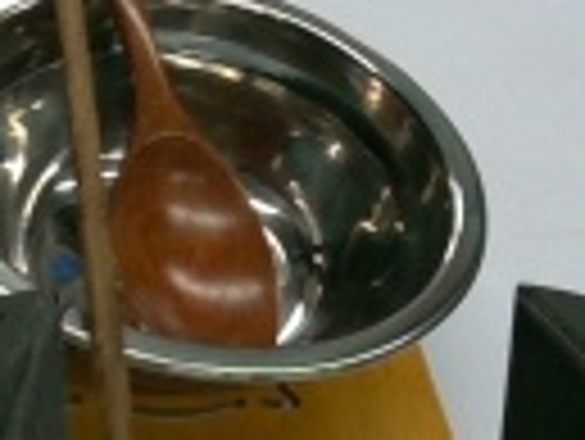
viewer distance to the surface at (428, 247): 23.4 centimeters
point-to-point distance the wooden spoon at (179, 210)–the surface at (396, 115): 6.4 centimeters
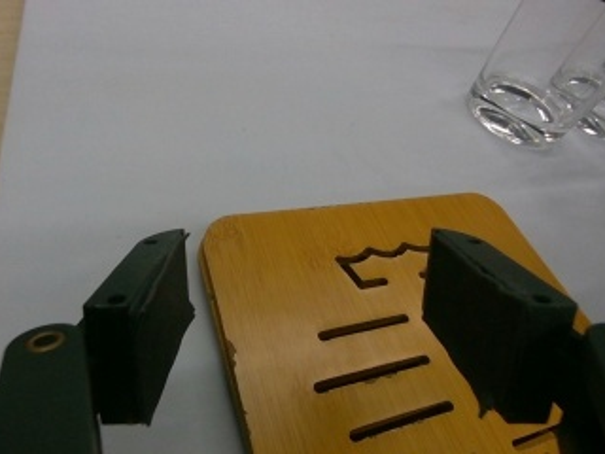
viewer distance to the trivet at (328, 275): 15.5 centimeters
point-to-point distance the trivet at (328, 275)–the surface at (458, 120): 16.7 centimeters
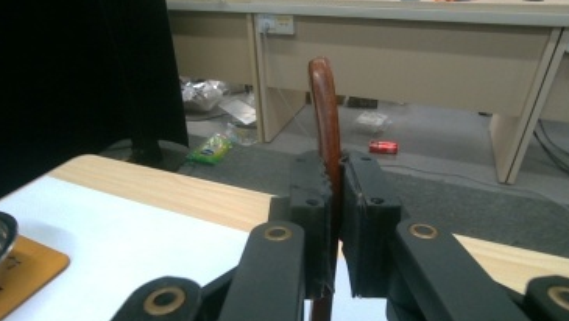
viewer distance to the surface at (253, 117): 203.9 centimeters
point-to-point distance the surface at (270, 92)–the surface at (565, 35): 124.6 centimeters
